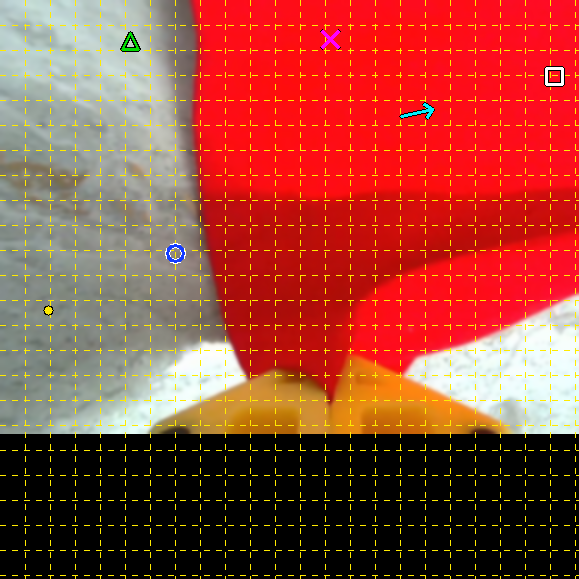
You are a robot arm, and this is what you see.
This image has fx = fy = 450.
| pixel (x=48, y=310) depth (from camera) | 0.101 m |
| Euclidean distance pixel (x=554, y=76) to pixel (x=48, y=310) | 0.163 m |
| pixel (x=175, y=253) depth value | 0.111 m |
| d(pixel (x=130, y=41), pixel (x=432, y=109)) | 0.082 m |
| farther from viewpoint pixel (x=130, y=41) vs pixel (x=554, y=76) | pixel (x=554, y=76) |
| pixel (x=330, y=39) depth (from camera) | 0.114 m |
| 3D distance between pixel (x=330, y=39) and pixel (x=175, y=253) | 0.066 m |
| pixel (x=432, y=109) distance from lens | 0.129 m |
